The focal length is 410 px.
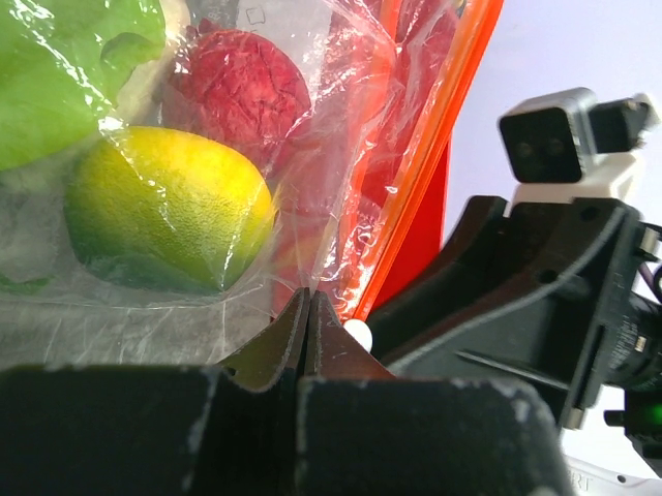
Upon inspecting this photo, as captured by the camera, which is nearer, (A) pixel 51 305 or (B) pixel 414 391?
(B) pixel 414 391

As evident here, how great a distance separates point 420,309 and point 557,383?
0.204 feet

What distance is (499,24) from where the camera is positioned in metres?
0.781

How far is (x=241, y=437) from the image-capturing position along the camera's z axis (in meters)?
0.048

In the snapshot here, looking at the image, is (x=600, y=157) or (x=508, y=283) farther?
(x=600, y=157)

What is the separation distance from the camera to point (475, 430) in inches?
1.20

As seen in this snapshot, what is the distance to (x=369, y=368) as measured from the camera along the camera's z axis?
0.261 ft

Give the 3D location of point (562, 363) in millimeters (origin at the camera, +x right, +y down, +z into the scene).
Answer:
(94, 45, 161)

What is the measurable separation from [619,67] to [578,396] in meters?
0.747

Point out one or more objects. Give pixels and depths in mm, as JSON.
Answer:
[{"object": "food", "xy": [167, 206], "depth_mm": 121}]

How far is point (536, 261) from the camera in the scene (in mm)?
163

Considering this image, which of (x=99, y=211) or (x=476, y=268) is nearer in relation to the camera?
(x=99, y=211)

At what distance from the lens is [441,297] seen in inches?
7.69

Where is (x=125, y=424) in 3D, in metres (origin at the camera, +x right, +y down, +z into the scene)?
(-0.016, 0.013, 0.031)

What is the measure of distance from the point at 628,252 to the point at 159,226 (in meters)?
0.178

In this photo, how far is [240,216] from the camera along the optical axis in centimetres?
13.3

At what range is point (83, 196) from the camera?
120 mm

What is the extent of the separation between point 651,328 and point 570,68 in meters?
0.684
